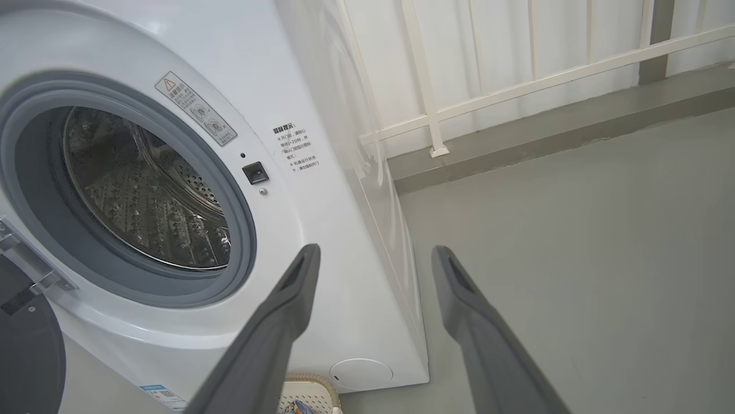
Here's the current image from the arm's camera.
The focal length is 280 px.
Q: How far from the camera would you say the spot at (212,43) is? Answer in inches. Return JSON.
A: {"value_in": 9}
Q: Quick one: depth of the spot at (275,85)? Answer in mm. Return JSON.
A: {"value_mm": 246}
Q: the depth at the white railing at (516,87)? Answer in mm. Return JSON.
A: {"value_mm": 949}
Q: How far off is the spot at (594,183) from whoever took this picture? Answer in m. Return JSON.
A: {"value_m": 0.77}
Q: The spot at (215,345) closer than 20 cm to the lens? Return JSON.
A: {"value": false}
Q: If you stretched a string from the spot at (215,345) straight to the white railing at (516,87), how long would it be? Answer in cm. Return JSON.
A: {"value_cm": 109}
